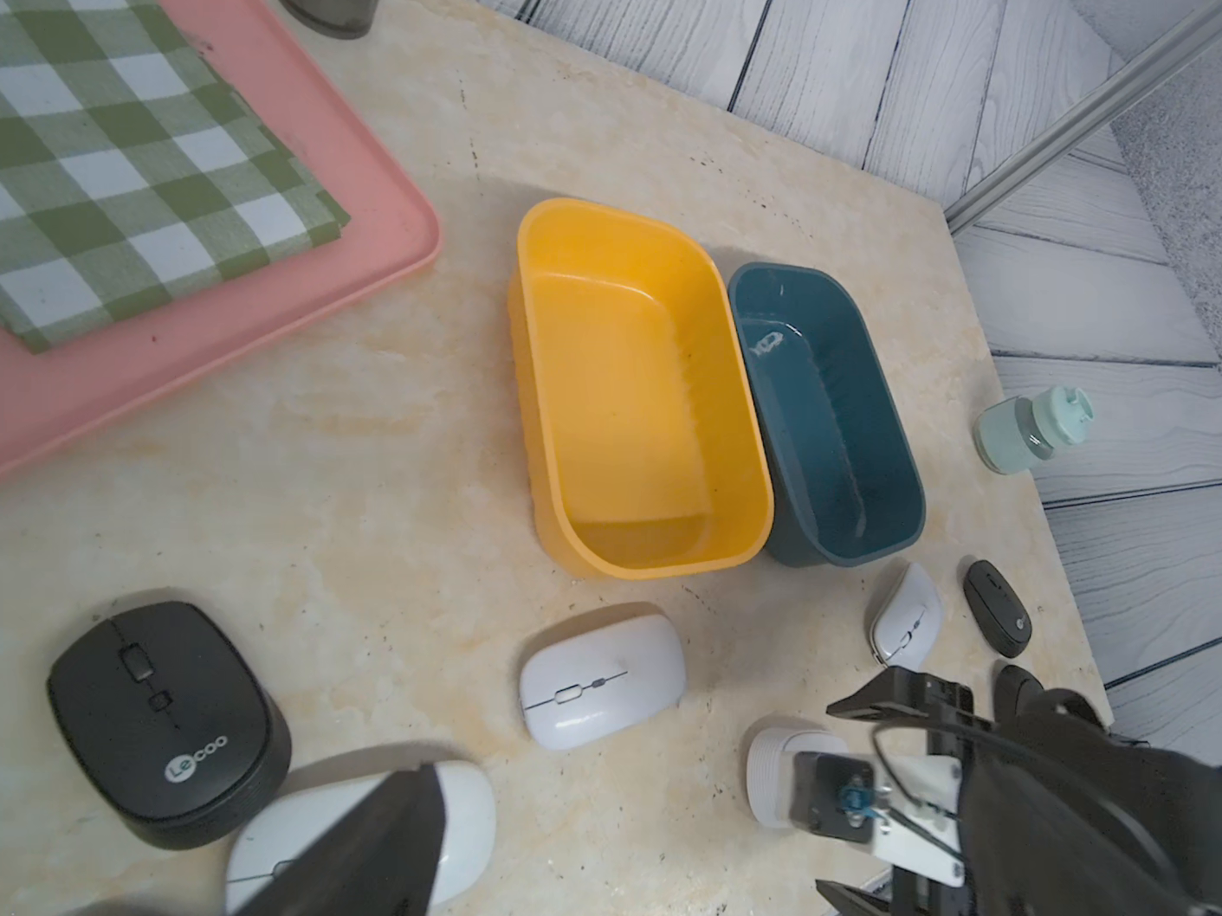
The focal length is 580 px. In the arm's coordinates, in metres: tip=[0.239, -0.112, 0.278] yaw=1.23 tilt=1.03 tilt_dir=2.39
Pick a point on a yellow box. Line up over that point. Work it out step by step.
Yellow box: at (643, 435)
Spot straight below the gripper: (400, 755)
Offset right in the picture ≈ 0.129 m
Offset up in the picture ≈ 0.199 m
Picture right, in the arm's axes = (cos(yaw), sin(yaw)) = (cos(1.23), sin(1.23)) = (0.334, 0.942)
Picture up, in the arm's axes = (-sin(yaw), cos(yaw)) = (-0.942, 0.334)
Move = offset right × picture right + offset up × picture up = 0.129 × (0.334, 0.942) + 0.199 × (-0.942, 0.334) = (-0.144, 0.188) m
New position = tip + move = (0.239, -0.112) + (-0.144, 0.188) = (0.095, 0.076) m
Distance to move = √((-0.144)² + 0.188²) = 0.237 m
Already lined up (within 0.02 m)? 0.237 ≥ 0.02, so no
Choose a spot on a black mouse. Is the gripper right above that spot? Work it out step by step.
Black mouse: at (169, 719)
Spot straight below the gripper: (400, 755)
Offset right in the picture ≈ -0.094 m
Offset up in the picture ≈ 0.013 m
Picture right, in the arm's axes = (cos(yaw), sin(yaw)) = (cos(1.23), sin(1.23)) = (0.334, 0.942)
Picture up, in the arm's axes = (-sin(yaw), cos(yaw)) = (-0.942, 0.334)
Move = offset right × picture right + offset up × picture up = -0.094 × (0.334, 0.942) + 0.013 × (-0.942, 0.334) = (-0.044, -0.084) m
New position = tip + move = (0.239, -0.112) + (-0.044, -0.084) = (0.195, -0.196) m
Distance to move = √((-0.044)² + (-0.084)²) = 0.095 m
Lined up (within 0.02 m)? 0.095 ≥ 0.02, so no
